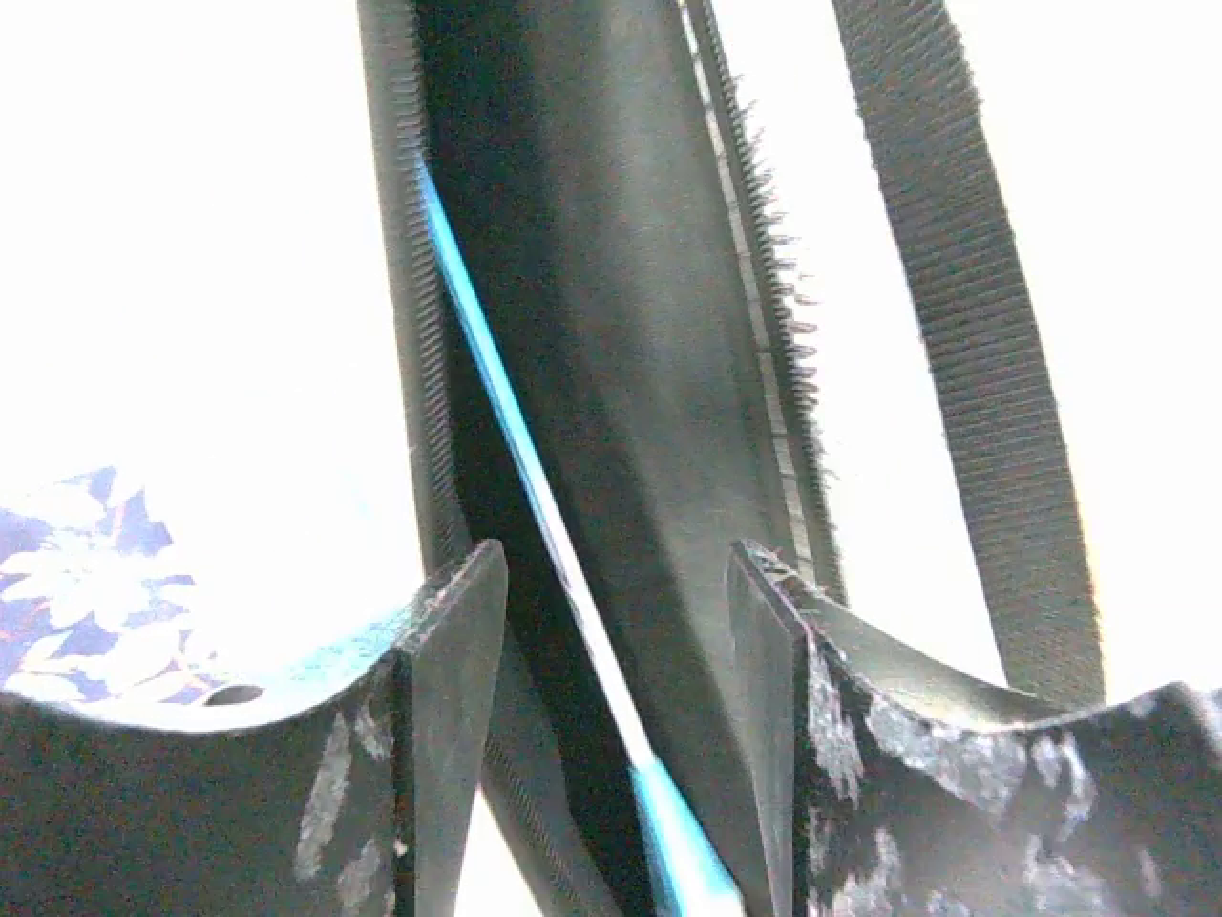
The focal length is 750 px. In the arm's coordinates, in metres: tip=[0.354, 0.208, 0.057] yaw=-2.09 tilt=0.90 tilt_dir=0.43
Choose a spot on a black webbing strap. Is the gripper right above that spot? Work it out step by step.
Black webbing strap: pixel (919, 104)
Spot straight below the gripper: (743, 497)
Error right in the image ≈ 0.031 m
Error up in the image ≈ 0.082 m
Image right, in the arm's axes = (cos(yaw), sin(yaw)) = (cos(-2.09), sin(-2.09)) = (-0.496, -0.868)
Image up, in the arm's axes = (-sin(yaw), cos(yaw)) = (0.868, -0.496)
Move = error right * image right + error up * image up = 0.031 * (-0.496, -0.868) + 0.082 * (0.868, -0.496) = (0.056, -0.068) m
Target = tip + move = (0.354, 0.208) + (0.056, -0.068) = (0.410, 0.140) m
Length of the move = sqrt(0.056^2 + (-0.068)^2) = 0.088 m
Lined up (within 0.02 m)? 0.088 >= 0.02, so no
